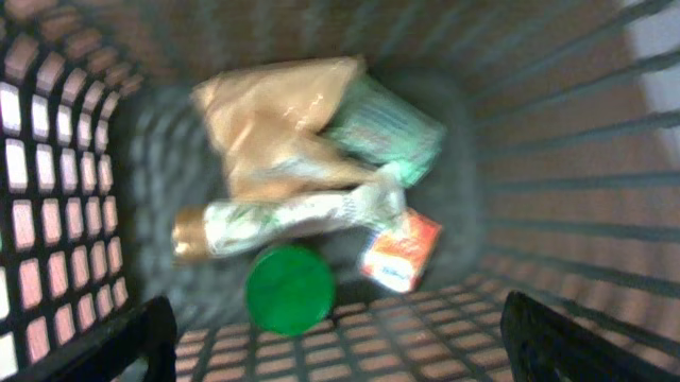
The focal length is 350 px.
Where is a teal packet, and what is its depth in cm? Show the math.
Pixel: (380, 128)
Endpoints: (368, 162), (404, 102)
Size in pixels = √((404 − 368)² + (162 − 102)²) = 70 px
Physical size ≈ 6.8 cm
Distance = focal length × physical size / size in pixels = 350 × 6.8 / 70 = 34.0 cm
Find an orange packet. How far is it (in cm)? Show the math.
Pixel: (395, 256)
Endpoints: (382, 283), (419, 214)
Size in pixels = √((419 − 382)² + (283 − 214)²) = 78 px
Physical size ≈ 7.8 cm
Distance = focal length × physical size / size in pixels = 350 × 7.8 / 78 = 35.0 cm
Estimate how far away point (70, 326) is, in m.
0.231
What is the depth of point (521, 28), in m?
0.262
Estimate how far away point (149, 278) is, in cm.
31.7
